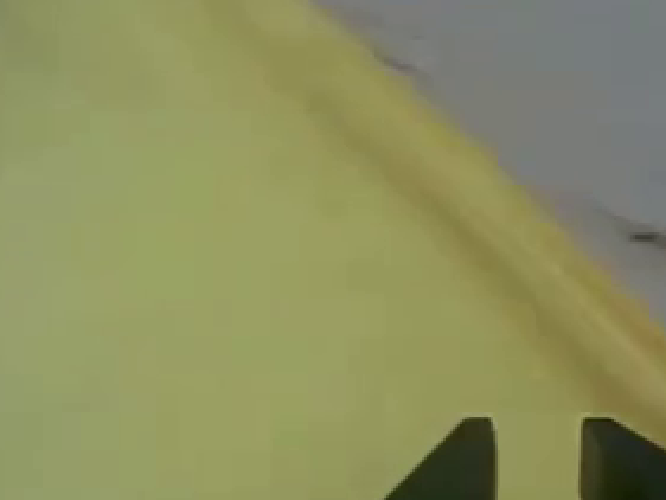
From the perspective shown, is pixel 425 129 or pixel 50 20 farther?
pixel 50 20

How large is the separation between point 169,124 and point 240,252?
45 millimetres

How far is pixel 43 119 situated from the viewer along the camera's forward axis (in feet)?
0.73

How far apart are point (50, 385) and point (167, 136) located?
6.8cm

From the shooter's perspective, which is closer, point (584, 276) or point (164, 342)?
point (584, 276)

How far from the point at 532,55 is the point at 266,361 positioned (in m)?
0.10

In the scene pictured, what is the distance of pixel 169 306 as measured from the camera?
184 millimetres

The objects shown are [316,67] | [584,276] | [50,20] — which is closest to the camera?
[584,276]

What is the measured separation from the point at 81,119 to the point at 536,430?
145 millimetres

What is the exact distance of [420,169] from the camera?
0.18 m

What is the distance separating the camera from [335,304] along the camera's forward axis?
0.17m

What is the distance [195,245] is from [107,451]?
5.1 cm

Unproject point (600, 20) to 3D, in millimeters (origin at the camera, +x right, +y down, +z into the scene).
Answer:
(68, -58, 190)

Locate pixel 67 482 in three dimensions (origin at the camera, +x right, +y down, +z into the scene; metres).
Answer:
(-0.056, 0.050, 0.173)

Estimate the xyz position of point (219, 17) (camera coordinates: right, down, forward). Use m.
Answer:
(-0.030, -0.063, 0.223)

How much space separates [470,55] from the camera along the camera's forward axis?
19.5cm

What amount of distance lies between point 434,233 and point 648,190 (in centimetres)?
4.9

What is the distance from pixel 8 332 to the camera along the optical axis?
193 millimetres

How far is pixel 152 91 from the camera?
0.22m

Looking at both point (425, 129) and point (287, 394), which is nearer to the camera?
point (287, 394)

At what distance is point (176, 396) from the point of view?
0.570 feet

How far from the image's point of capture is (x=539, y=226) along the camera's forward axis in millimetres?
168

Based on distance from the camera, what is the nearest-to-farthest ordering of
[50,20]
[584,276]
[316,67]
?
[584,276]
[316,67]
[50,20]
